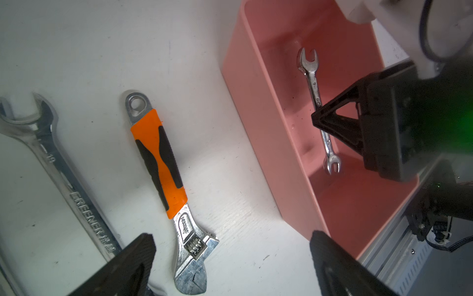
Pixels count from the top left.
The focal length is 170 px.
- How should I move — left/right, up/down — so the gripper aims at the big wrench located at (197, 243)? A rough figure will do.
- 4 cm left, 7 cm down
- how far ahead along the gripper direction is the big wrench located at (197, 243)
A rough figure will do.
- 5 cm
